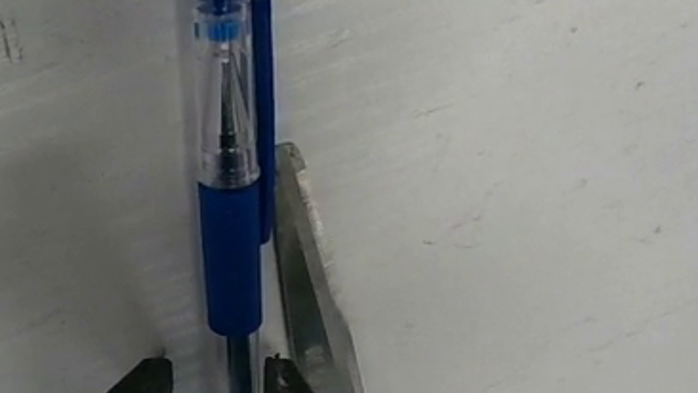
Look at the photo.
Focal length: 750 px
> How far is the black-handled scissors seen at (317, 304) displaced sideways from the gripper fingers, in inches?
Right 0.8 in
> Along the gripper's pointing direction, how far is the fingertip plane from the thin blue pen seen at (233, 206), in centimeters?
0.9 cm
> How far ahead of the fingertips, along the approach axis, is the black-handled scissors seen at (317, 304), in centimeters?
0.9 cm
